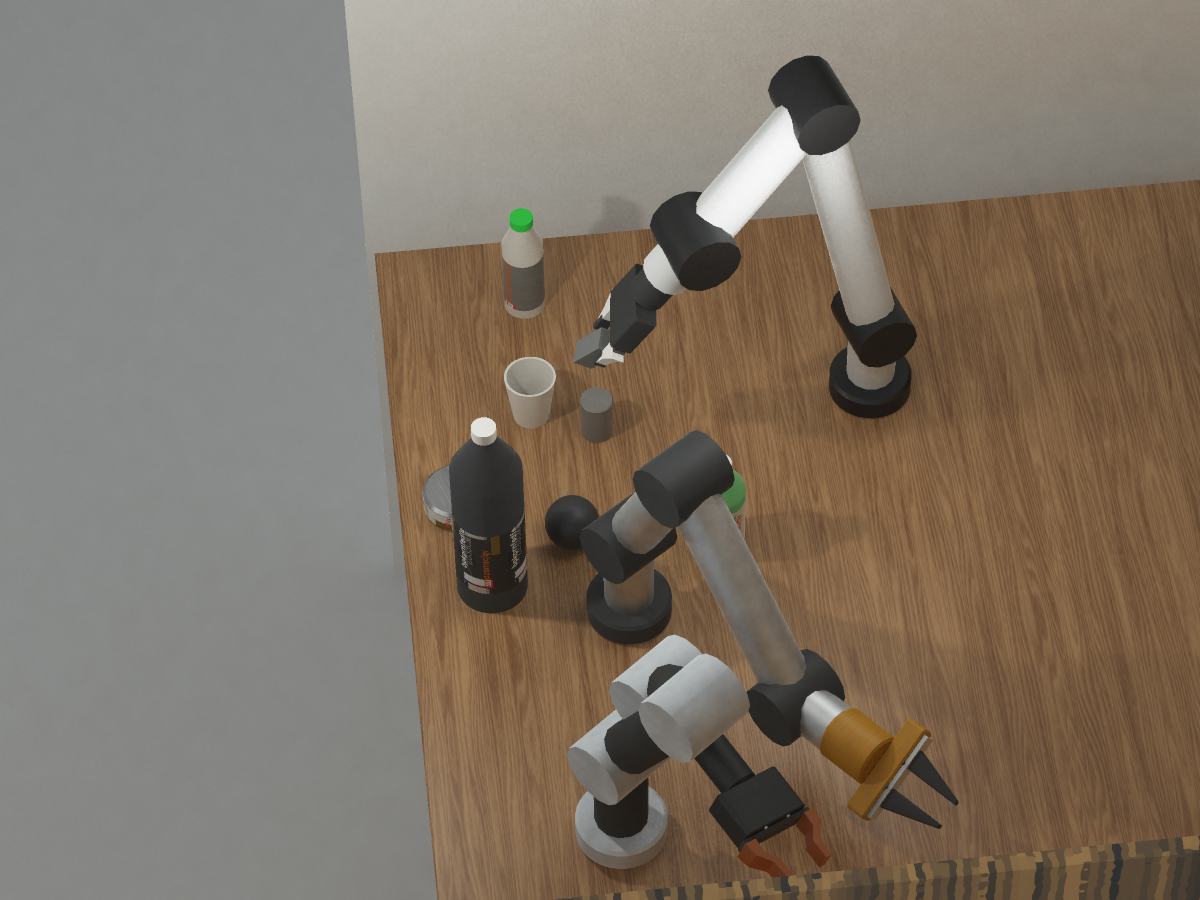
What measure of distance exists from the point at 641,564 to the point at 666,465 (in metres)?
0.251

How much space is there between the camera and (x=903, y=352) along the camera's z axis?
5139 mm

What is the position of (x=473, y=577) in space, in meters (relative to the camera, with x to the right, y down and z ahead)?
(-0.154, 0.155, 4.980)

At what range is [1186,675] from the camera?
4.958m

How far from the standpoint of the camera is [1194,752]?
488.7 centimetres

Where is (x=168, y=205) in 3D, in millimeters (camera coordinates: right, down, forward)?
(-697, -395, 6600)

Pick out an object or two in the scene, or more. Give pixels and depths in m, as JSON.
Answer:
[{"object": "bottle", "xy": [488, 521], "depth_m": 4.884}]

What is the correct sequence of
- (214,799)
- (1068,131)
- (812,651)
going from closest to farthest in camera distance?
1. (812,651)
2. (1068,131)
3. (214,799)

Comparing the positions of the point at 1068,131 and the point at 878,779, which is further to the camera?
the point at 1068,131

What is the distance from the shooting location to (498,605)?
16.464 ft

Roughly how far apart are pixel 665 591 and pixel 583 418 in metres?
0.288

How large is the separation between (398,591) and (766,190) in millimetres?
1522

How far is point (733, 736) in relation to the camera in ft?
16.111

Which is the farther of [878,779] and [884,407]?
[884,407]

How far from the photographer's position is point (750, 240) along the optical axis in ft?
17.732

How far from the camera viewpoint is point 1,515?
621.0 cm

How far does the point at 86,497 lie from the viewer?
622.9 centimetres

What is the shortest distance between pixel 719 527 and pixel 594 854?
421 mm
